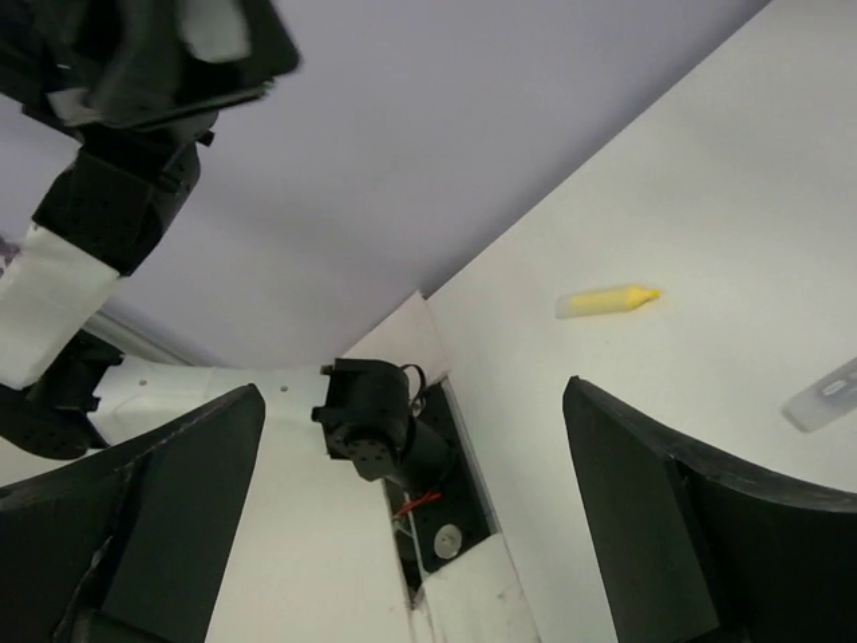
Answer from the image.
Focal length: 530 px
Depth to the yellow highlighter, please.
18.9 inches
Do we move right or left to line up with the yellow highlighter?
right
